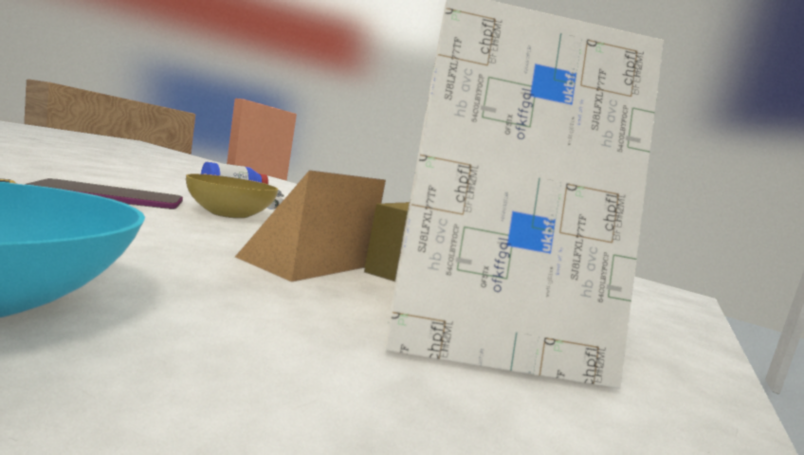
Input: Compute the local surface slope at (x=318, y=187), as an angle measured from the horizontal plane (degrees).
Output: 90°.
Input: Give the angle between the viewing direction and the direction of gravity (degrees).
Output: 81°.
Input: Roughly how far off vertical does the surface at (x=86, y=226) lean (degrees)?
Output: 30°.
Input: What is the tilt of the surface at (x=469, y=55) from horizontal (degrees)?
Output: 76°.
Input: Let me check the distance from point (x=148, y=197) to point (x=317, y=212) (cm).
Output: 29.3 centimeters.
